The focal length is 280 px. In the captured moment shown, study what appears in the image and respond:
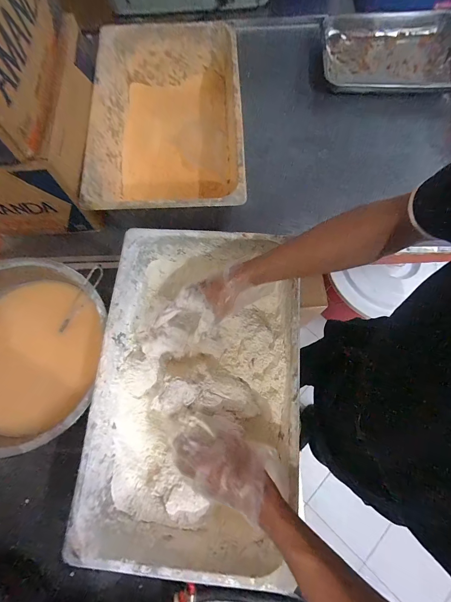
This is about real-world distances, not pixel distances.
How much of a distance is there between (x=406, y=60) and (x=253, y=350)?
98.7cm

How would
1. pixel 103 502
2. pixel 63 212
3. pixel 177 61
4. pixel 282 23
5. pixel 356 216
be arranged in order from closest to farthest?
pixel 356 216 < pixel 103 502 < pixel 63 212 < pixel 177 61 < pixel 282 23

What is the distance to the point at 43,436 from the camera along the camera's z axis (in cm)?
45.9

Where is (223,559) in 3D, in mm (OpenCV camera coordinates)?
(-3, 377, 404)

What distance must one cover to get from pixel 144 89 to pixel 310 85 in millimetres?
477

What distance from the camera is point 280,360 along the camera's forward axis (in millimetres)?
485

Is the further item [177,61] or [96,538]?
[177,61]

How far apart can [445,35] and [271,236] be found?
36.60 inches

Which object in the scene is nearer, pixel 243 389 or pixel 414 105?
pixel 243 389

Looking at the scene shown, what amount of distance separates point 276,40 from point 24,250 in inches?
39.01

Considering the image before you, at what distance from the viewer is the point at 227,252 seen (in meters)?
0.570

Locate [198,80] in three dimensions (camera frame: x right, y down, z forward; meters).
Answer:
(-0.073, -0.607, 0.774)

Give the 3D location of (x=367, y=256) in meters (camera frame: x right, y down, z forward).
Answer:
(0.209, -0.065, 0.409)

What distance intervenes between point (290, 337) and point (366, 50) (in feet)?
3.140

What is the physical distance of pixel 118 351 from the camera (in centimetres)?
48.8

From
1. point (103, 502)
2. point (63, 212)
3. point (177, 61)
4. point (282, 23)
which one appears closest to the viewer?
point (103, 502)

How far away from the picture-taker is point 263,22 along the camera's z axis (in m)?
0.896

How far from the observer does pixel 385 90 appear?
30.64 inches

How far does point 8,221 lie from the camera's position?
62.1cm

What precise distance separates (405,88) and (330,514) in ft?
5.274

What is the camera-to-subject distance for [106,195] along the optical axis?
2.052 ft

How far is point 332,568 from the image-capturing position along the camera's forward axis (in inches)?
11.73
